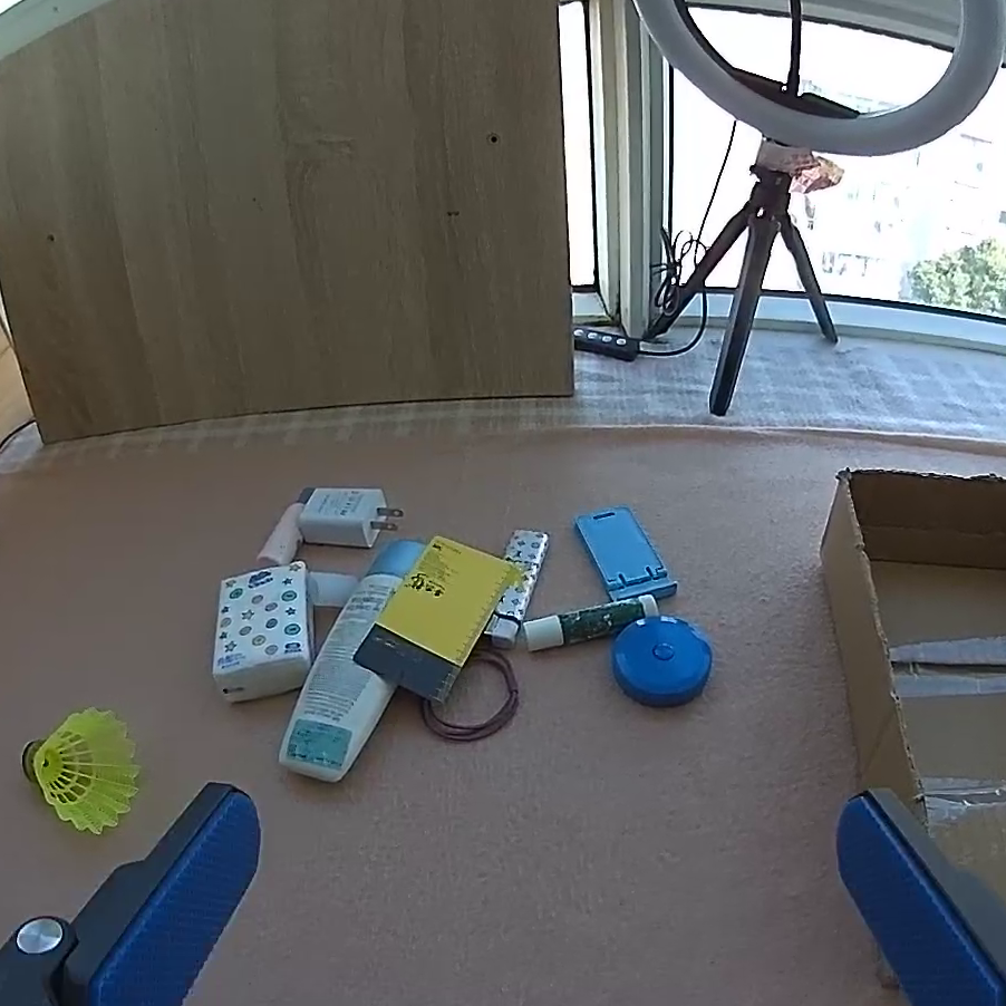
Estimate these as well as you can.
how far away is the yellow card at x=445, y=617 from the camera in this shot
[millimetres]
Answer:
351 millimetres
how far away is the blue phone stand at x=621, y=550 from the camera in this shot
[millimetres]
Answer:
397 millimetres
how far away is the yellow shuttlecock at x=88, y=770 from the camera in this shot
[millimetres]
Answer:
310 millimetres
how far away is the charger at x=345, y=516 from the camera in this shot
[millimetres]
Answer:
408 millimetres
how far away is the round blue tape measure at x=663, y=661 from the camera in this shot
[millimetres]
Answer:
332 millimetres
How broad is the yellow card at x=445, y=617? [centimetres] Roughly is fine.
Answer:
5 centimetres
